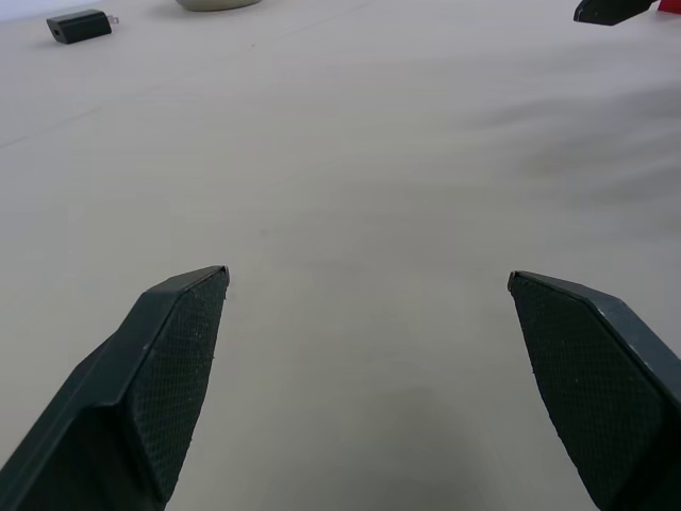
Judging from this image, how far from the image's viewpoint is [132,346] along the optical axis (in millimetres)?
63

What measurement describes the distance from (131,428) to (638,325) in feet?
0.261

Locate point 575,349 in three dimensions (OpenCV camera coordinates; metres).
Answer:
(0.042, 0.017, 0.075)

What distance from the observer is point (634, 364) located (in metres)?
0.061

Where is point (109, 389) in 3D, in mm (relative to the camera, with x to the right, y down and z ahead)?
(-32, 18, 57)

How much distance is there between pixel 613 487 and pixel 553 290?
35mm

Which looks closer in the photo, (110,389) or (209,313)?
(110,389)

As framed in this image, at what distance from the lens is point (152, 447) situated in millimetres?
61

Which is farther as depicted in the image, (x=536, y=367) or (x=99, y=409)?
(x=536, y=367)

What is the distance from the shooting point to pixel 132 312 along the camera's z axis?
70mm

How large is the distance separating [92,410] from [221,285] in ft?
0.149

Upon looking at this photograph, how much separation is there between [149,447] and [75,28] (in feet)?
1.859

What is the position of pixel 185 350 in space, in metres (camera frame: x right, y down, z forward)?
(-0.027, 0.016, 0.074)

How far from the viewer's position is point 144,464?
6.1cm

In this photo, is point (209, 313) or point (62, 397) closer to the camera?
point (62, 397)

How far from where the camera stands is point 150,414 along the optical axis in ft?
0.202

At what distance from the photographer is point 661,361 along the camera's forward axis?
0.061 meters

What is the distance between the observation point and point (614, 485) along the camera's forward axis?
64 millimetres

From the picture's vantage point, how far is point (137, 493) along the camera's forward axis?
0.063 meters
